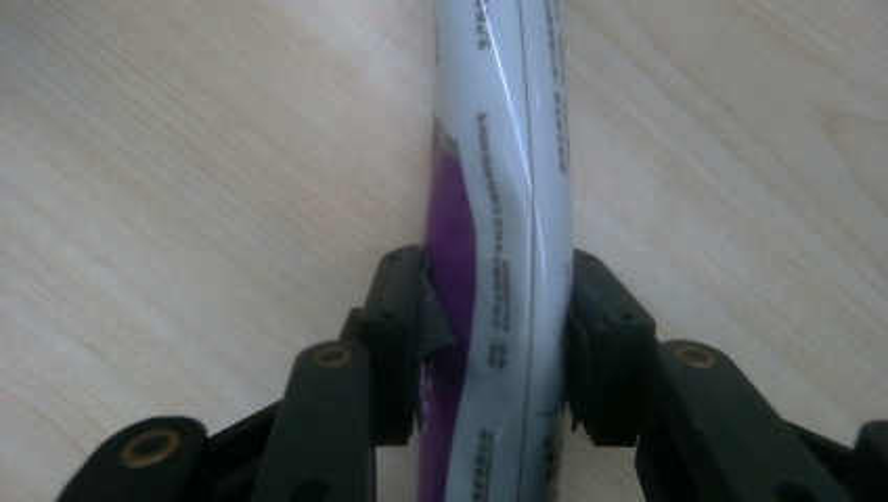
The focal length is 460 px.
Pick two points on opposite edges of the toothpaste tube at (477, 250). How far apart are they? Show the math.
Physical size ≈ 2.7 cm
Edge pixels: (425, 249), (570, 253)
Size in the image = √((570 − 425)² + (253 − 249)²) = 145 px
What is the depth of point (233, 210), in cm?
11.6
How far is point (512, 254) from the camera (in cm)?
7.7
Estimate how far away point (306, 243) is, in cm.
11.6
